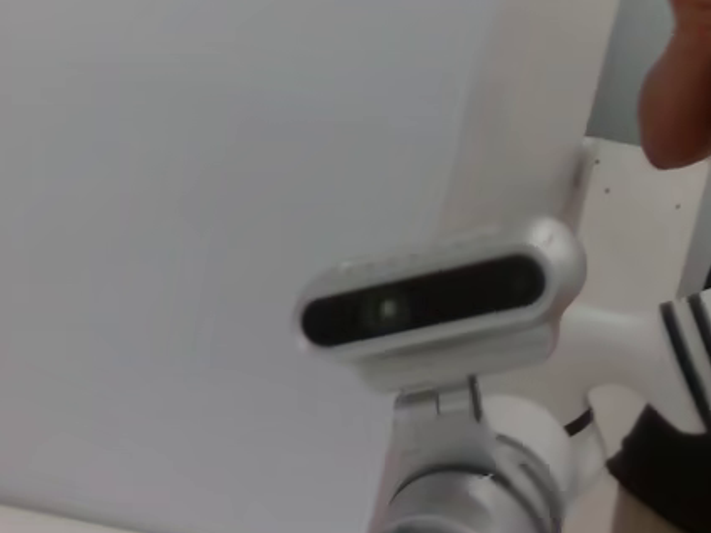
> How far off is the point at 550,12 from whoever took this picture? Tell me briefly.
Maybe 1.33 m.
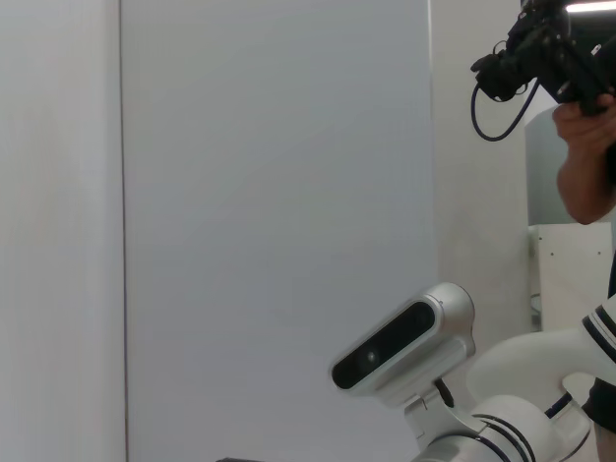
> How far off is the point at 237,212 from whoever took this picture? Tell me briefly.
Maybe 0.72 m.
